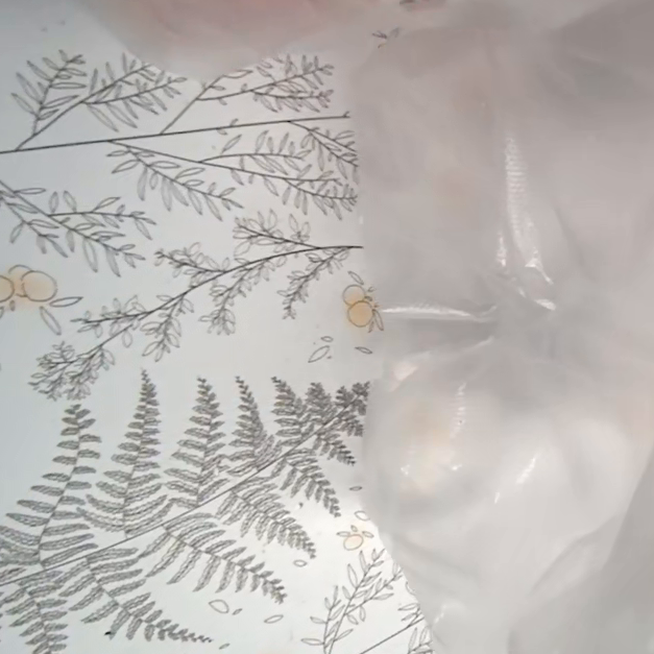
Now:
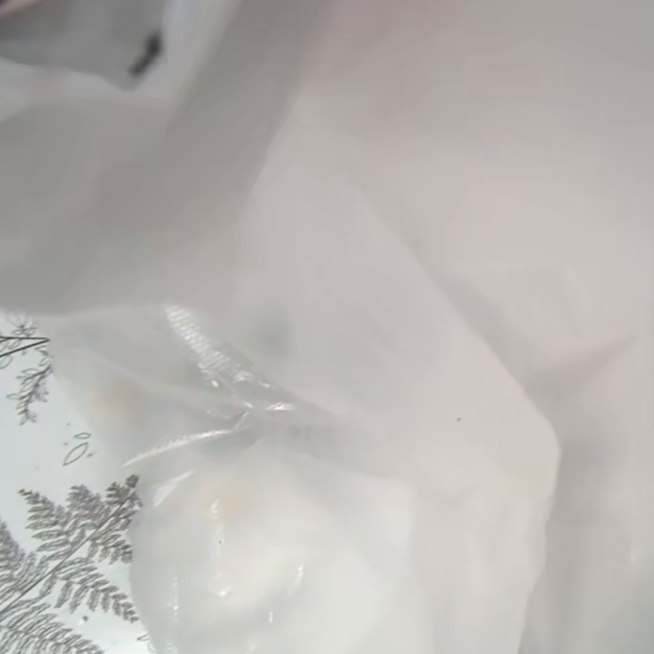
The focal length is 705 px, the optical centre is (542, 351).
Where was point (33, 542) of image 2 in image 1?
[274, 426]
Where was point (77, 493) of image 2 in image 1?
[314, 390]
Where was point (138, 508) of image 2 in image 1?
[360, 412]
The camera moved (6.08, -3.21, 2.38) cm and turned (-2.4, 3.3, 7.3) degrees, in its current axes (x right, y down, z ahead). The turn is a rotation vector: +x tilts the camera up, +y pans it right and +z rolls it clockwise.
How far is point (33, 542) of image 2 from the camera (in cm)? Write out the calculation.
Same point in image 1: (274, 426)
Lens distortion: small, but non-square pixels can throw off triangulation
Depth by eye ≈ 24.2 cm
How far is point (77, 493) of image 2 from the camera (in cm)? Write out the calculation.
Same point in image 1: (314, 390)
Lens distortion: small, but non-square pixels can throw off triangulation
Depth by eye ≈ 24.8 cm
